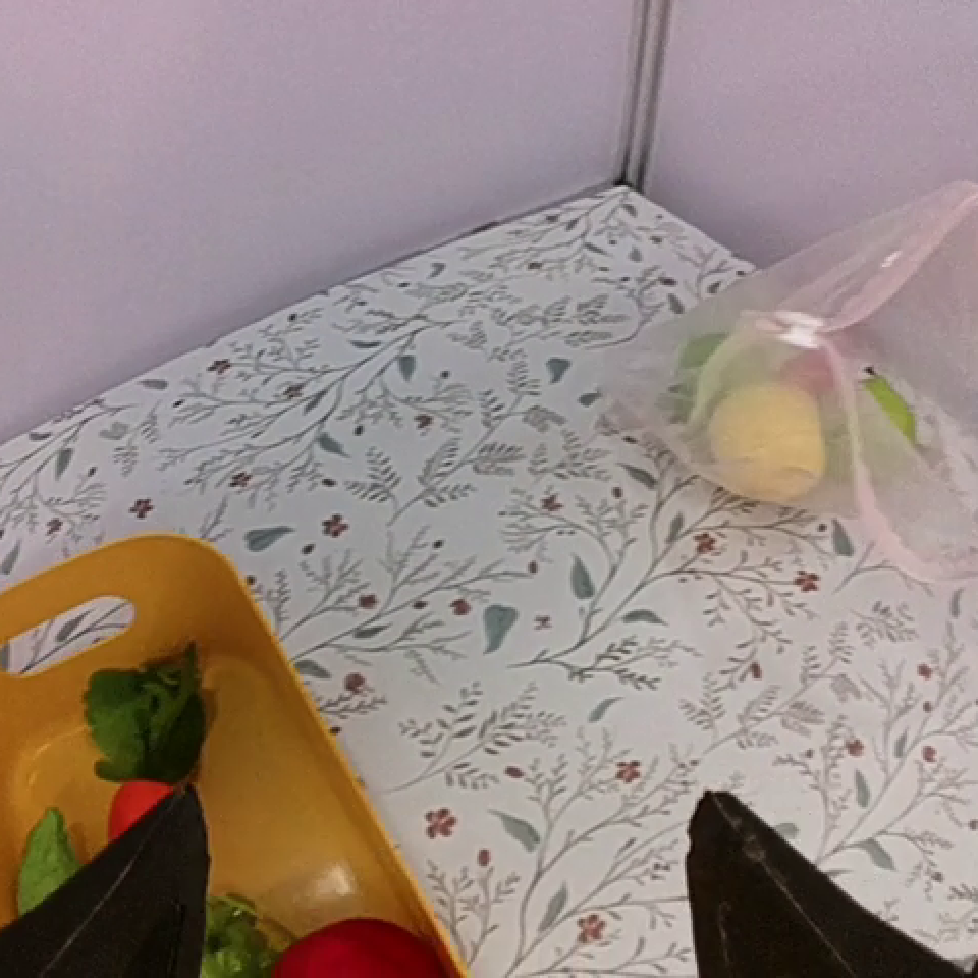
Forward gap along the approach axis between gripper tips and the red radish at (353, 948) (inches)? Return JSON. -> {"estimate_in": 2.8}
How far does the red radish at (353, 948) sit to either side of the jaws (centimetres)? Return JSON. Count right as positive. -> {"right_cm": -3.8}
